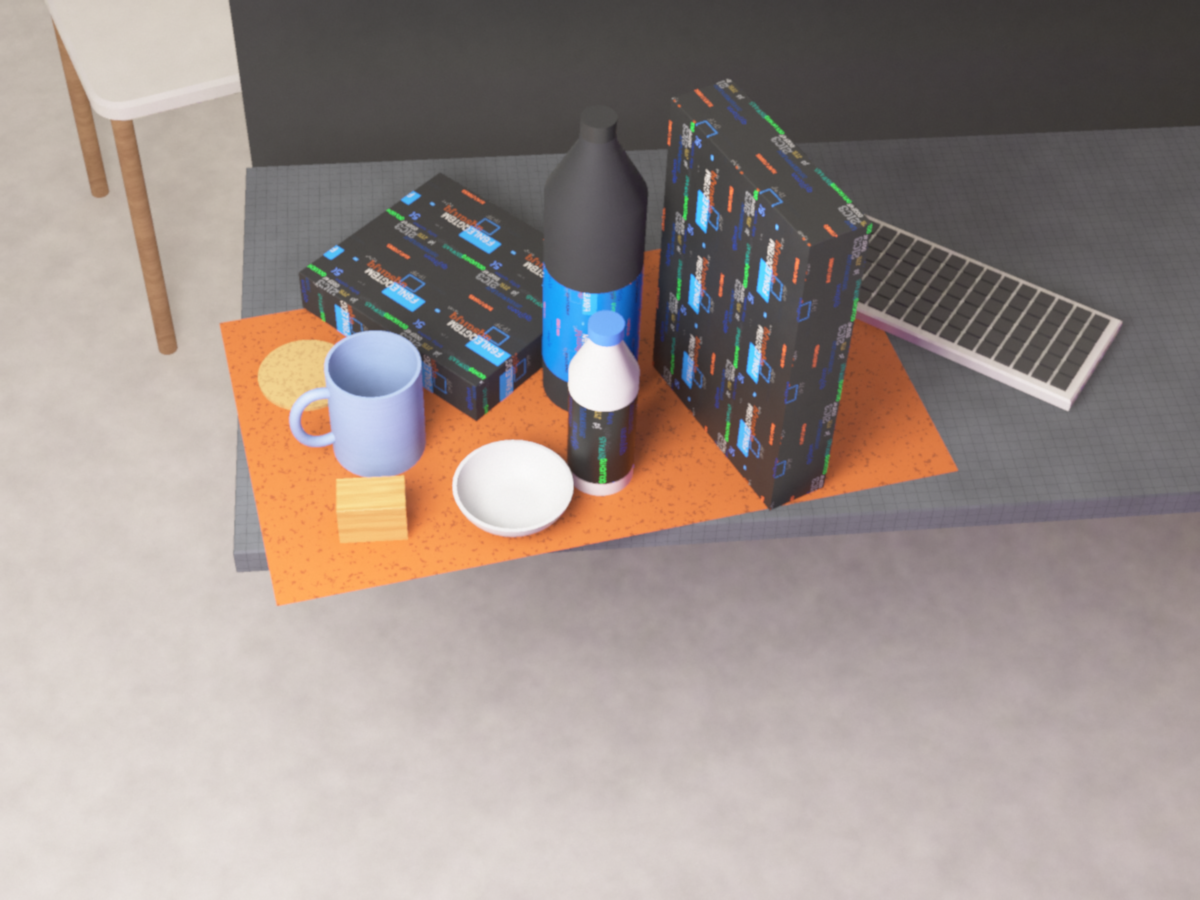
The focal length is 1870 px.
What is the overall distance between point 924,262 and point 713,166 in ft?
1.35

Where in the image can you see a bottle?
(591, 246)

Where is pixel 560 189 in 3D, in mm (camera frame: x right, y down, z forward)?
(-33, -216, 1547)

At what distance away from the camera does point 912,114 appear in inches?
85.45

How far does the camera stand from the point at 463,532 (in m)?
1.62

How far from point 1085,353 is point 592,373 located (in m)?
0.52

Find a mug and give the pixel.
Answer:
[368, 422]

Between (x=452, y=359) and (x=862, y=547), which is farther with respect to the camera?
(x=862, y=547)

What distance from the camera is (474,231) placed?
1809mm

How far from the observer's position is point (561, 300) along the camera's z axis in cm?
162.0

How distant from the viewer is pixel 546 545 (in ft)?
5.30

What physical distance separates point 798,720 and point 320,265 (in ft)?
3.05

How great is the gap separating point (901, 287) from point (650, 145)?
0.46 metres

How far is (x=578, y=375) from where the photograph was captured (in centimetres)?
156.1

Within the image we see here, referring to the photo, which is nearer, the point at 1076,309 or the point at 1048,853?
the point at 1076,309

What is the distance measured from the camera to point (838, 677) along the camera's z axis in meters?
2.39

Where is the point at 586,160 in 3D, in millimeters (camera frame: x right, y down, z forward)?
(-11, -237, 1526)

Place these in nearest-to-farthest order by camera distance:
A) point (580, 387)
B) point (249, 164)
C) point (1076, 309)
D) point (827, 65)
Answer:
point (580, 387)
point (1076, 309)
point (827, 65)
point (249, 164)

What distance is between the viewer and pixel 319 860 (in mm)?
2198
